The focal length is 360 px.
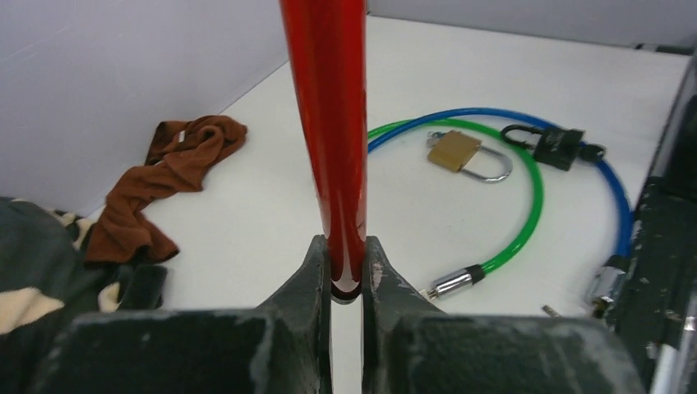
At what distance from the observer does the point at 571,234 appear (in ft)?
1.344

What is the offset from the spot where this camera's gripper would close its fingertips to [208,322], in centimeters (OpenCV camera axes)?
(-1.2, -0.7, -11.5)

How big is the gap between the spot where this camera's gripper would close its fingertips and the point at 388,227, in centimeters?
32.0

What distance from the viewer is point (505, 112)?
1.776 feet

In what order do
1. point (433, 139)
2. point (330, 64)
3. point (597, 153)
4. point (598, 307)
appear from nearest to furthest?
point (330, 64) → point (598, 307) → point (597, 153) → point (433, 139)

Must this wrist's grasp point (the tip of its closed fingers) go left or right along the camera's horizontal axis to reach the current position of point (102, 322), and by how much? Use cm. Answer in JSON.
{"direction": "left", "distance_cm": 2.3}

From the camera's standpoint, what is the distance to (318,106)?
74 millimetres

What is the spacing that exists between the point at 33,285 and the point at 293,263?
27.7 centimetres

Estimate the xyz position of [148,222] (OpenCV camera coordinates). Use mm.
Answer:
(-320, 38, 549)

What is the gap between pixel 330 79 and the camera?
0.070 meters

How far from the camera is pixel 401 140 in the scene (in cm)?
56.7

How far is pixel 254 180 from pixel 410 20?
2.042 feet

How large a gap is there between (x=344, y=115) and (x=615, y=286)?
382mm

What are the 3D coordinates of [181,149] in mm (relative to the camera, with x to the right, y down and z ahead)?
(-317, -89, 648)

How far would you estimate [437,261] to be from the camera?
0.422 meters

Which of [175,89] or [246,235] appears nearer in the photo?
[246,235]

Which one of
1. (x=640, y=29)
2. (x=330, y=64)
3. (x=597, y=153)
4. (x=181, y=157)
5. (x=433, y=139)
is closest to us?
(x=330, y=64)

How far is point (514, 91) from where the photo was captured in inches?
23.25

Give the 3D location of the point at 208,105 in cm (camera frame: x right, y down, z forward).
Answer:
(-30.3, -19.3, 73.5)

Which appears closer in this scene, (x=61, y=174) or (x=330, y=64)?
(x=330, y=64)

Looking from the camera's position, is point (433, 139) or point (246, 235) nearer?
point (246, 235)

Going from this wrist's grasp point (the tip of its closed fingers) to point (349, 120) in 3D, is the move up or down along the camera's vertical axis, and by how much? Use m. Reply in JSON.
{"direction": "up", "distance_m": 0.036}

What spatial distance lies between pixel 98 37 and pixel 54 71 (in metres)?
0.081

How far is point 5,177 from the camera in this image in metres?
0.521

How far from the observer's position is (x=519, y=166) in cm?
48.8

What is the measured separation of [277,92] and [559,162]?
1.763 feet

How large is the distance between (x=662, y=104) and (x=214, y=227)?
2.224 feet
